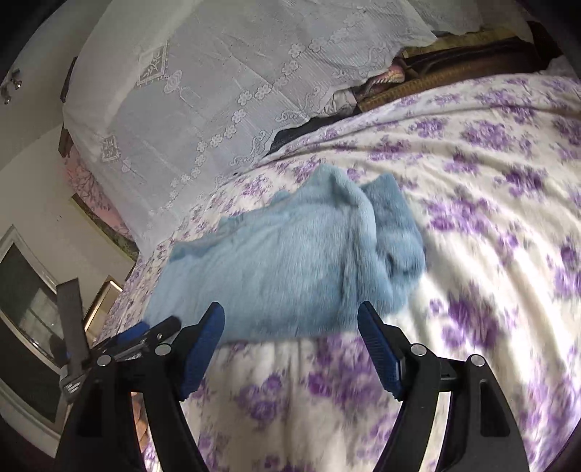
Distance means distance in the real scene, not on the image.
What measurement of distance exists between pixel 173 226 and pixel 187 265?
635 millimetres

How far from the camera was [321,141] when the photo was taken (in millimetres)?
404

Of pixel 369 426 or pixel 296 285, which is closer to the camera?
pixel 369 426

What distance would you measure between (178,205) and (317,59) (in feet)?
2.512

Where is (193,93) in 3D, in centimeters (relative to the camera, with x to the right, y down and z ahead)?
(-31.9, -49.5, 54.4)

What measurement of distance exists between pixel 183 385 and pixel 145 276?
83.2 cm

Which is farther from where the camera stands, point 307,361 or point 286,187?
point 286,187

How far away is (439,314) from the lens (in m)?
0.112

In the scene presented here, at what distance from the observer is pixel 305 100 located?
1.738 feet

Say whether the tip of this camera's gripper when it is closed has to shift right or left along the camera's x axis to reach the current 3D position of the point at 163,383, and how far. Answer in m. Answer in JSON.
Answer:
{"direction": "left", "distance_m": 0.043}

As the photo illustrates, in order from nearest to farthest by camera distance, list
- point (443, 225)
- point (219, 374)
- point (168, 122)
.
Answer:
point (443, 225) < point (219, 374) < point (168, 122)

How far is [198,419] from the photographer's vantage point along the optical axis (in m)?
0.144

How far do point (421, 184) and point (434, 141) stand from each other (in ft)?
0.288

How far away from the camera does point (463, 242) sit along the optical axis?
0.126m

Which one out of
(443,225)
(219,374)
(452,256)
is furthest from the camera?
(219,374)

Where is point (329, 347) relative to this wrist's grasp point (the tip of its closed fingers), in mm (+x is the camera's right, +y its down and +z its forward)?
(25, 34, 14)

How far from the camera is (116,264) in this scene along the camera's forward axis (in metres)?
1.361

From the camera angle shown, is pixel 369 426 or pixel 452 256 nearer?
pixel 369 426

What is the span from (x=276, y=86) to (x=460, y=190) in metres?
0.578

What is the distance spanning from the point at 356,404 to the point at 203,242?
334 mm

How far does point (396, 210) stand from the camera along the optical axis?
173 mm

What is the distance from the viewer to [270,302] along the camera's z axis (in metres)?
0.182

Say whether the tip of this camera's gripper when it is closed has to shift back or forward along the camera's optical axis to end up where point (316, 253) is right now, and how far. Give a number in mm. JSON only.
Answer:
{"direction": "forward", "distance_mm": 61}

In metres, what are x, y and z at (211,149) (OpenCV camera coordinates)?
(-0.282, -0.338, 0.687)

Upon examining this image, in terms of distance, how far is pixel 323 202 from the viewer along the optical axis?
25.2 cm

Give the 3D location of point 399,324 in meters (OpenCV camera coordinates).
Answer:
(0.069, 0.050, 0.126)

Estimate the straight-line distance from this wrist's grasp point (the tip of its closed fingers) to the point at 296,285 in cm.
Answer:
5.0
